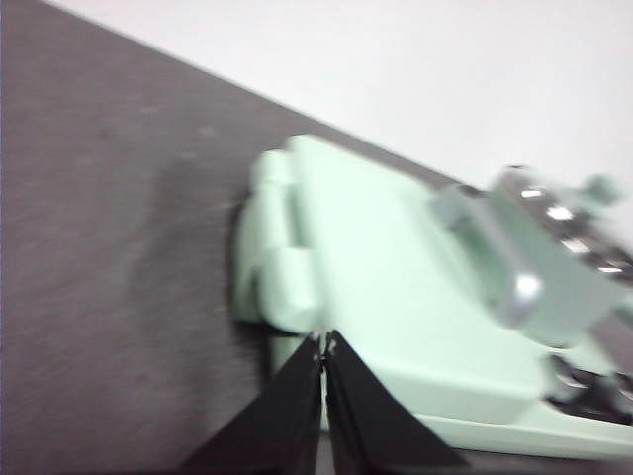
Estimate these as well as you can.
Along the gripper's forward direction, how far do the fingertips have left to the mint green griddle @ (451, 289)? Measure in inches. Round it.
About 7 inches.
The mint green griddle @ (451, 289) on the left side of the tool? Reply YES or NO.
NO.
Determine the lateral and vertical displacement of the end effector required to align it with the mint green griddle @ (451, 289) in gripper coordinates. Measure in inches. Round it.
Right by 3 inches, down by 3 inches.
